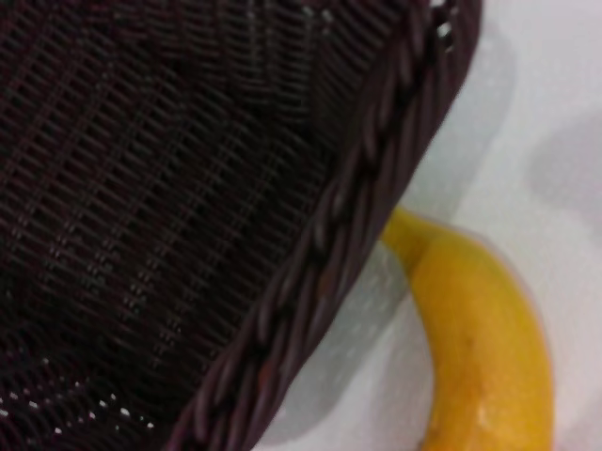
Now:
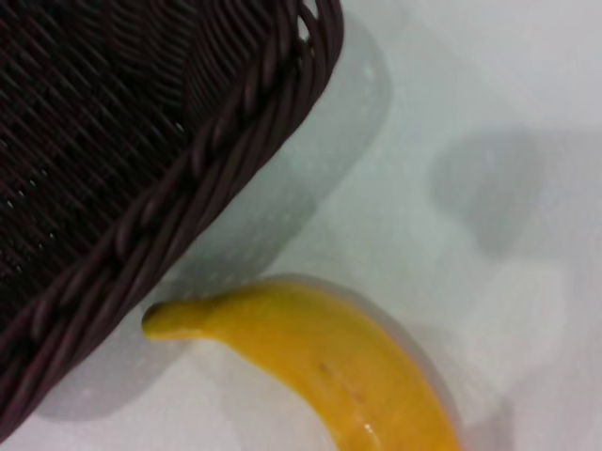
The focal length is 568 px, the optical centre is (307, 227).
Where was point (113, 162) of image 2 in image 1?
[256, 189]
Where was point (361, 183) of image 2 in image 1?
[504, 155]
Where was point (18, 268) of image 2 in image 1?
[192, 305]
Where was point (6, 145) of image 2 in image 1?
[159, 195]
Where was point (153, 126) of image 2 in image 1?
[286, 147]
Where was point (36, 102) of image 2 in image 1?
[177, 151]
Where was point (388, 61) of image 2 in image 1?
[504, 27]
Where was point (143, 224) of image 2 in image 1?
[334, 216]
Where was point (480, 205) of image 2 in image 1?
out of view
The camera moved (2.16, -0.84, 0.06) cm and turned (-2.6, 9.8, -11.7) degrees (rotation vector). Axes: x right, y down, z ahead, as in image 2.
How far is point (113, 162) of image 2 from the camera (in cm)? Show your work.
Same point in image 1: (256, 189)
Lens distortion: small
Corrected for the turn = (256, 189) rotated by (2.6, -9.8, 11.7) degrees = (168, 142)
Disparity in x = 168 - 113 = 55 px
Pixels from centre = 168 - 307 = -139 px
Depth = (focal length × move right - pixels from centre × move ahead) / disparity = (568 × 2.16 - (-139) × 0.06) / 55 = (1226.88 - (-8.34)) / 55 = 1235.22 / 55 = 22.5 cm
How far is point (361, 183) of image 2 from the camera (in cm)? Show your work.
Same point in image 1: (504, 155)
Lens distortion: small
Corrected for the turn = (504, 155) rotated by (2.6, -9.8, 11.7) degrees = (414, 163)
Disparity in x = 414 - 361 = 53 px
Pixels from centre = 414 - 307 = 107 px
Depth = (focal length × move right - pixels from centre × move ahead) / disparity = (568 × 2.16 - 107 × 0.06) / 53 = (1226.88 - 6.42) / 53 = 1220.46 / 53 = 23.0 cm
